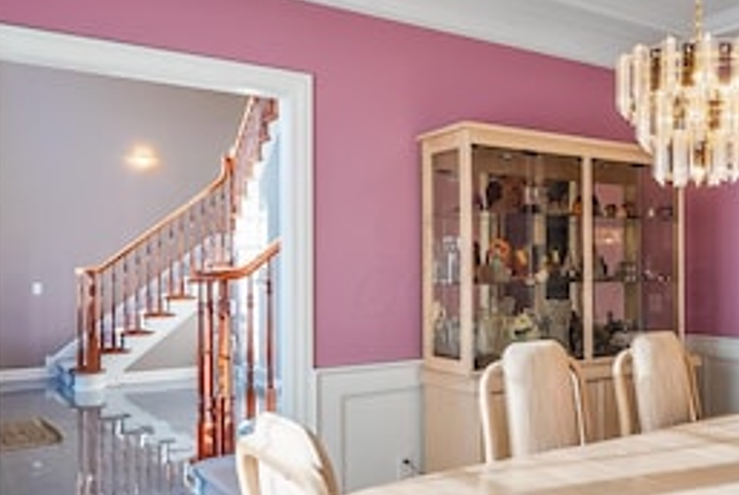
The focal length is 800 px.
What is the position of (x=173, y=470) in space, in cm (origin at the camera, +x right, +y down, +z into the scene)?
(-116, 141, 531)

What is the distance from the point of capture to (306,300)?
3576 mm

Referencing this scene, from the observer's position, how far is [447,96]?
3.97m

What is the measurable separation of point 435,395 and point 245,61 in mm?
1665

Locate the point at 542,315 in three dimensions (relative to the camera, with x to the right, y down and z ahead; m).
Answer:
(0.88, 0.34, 3.90)

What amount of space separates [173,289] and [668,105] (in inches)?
312

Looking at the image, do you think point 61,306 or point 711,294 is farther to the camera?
point 61,306

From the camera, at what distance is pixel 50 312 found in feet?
31.1

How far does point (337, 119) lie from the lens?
3692mm

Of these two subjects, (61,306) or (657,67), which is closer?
(657,67)

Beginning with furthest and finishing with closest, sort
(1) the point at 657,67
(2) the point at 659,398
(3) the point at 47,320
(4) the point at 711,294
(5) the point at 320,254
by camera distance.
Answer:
(3) the point at 47,320, (4) the point at 711,294, (5) the point at 320,254, (2) the point at 659,398, (1) the point at 657,67

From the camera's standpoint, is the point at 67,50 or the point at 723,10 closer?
the point at 67,50

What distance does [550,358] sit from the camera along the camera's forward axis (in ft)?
8.67

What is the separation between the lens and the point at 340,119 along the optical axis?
370cm

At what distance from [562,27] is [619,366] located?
2146mm

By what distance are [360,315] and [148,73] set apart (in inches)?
51.2

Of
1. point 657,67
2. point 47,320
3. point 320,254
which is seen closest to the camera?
point 657,67

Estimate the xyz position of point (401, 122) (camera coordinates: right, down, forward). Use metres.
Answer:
(0.18, -0.58, 3.84)

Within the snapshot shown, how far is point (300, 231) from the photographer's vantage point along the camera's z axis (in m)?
3.57

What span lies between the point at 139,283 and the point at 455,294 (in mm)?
6292

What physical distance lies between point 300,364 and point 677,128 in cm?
202

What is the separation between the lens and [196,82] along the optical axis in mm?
3453

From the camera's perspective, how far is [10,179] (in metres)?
9.25
